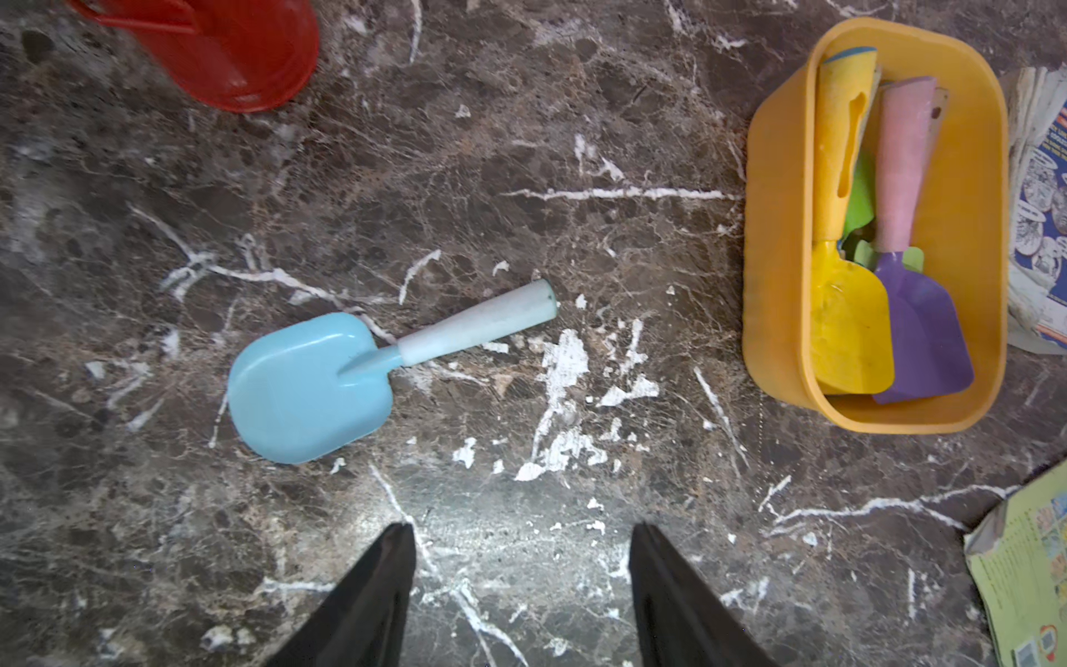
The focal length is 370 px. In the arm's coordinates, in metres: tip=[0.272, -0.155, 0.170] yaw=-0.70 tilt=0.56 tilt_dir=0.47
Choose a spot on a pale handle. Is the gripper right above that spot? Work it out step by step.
Pale handle: at (520, 309)
Going straight down, the gripper lands at: (464, 423)
Gap right in the image ≈ 0.030 m
Gap up in the image ≈ 0.070 m
Image right, in the arm's axes = (cos(yaw), sin(yaw)) = (cos(-0.70), sin(-0.70)) = (0.765, -0.644)
Image up, in the arm's axes = (-sin(yaw), cos(yaw)) = (0.644, 0.765)
Move = gap right × image right + gap up × image up = 0.030 × (0.765, -0.644) + 0.070 × (0.644, 0.765) = (0.068, 0.034) m
Goal = tip + move = (0.272, -0.155) + (0.068, 0.034) = (0.340, -0.121) m
Length of the move = √(0.068² + 0.034²) = 0.076 m
Lined up (within 0.02 m)? 0.076 ≥ 0.02, so no
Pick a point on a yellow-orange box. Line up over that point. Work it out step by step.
Yellow-orange box: at (961, 216)
Going straight down, the gripper lands at: (464, 423)
Gap right in the image ≈ 0.357 m
Gap up in the image ≈ 0.138 m
Image right, in the arm's axes = (cos(yaw), sin(yaw)) = (cos(-0.70), sin(-0.70)) = (0.765, -0.644)
Image up, in the arm's axes = (-sin(yaw), cos(yaw)) = (0.644, 0.765)
Move = gap right × image right + gap up × image up = 0.357 × (0.765, -0.644) + 0.138 × (0.644, 0.765) = (0.362, -0.124) m
Goal = tip + move = (0.272, -0.155) + (0.362, -0.124) = (0.634, -0.279) m
Length of the move = √(0.362² + (-0.124)²) = 0.383 m
Lined up before moving (within 0.02 m)? 0.383 ≥ 0.02, so no
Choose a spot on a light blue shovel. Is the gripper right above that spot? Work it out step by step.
Light blue shovel: at (309, 390)
Going straight down, the gripper lands at: (464, 423)
Gap right in the image ≈ -0.093 m
Gap up in the image ≈ 0.024 m
Image right, in the arm's axes = (cos(yaw), sin(yaw)) = (cos(-0.70), sin(-0.70)) = (0.765, -0.644)
Image up, in the arm's axes = (-sin(yaw), cos(yaw)) = (0.644, 0.765)
Move = gap right × image right + gap up × image up = -0.093 × (0.765, -0.644) + 0.024 × (0.644, 0.765) = (-0.056, 0.078) m
Goal = tip + move = (0.272, -0.155) + (-0.056, 0.078) = (0.216, -0.077) m
Length of the move = √((-0.056)² + 0.078²) = 0.096 m
Lined up (within 0.02 m)? 0.096 ≥ 0.02, so no
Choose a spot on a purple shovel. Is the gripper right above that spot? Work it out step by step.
Purple shovel: at (931, 357)
Going straight down, the gripper lands at: (464, 423)
Gap right in the image ≈ 0.329 m
Gap up in the image ≈ 0.041 m
Image right, in the arm's axes = (cos(yaw), sin(yaw)) = (cos(-0.70), sin(-0.70)) = (0.765, -0.644)
Image up, in the arm's axes = (-sin(yaw), cos(yaw)) = (0.644, 0.765)
Move = gap right × image right + gap up × image up = 0.329 × (0.765, -0.644) + 0.041 × (0.644, 0.765) = (0.278, -0.181) m
Goal = tip + move = (0.272, -0.155) + (0.278, -0.181) = (0.550, -0.336) m
Length of the move = √(0.278² + (-0.181)²) = 0.332 m
Lined up (within 0.02 m)? 0.332 ≥ 0.02, so no
